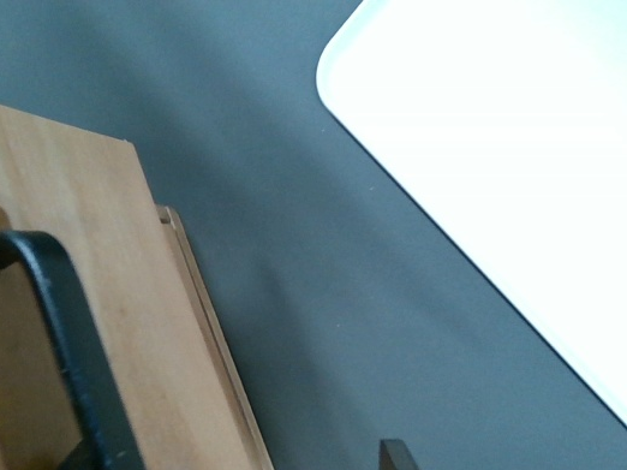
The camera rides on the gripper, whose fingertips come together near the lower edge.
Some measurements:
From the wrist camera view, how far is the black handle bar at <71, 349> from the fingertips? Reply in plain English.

The straight-line distance between the gripper tips and the black handle bar at <71, 349> is 2.6 inches.

